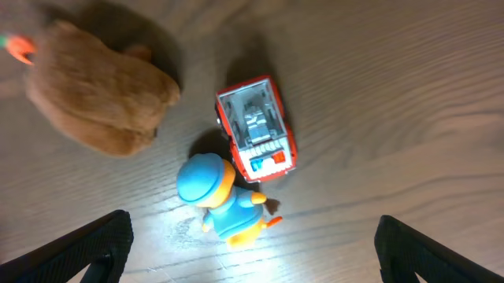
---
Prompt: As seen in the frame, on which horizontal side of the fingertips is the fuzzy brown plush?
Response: Left.

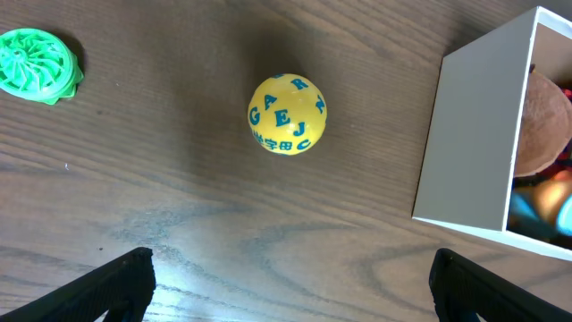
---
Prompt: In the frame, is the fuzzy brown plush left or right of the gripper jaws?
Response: Right.

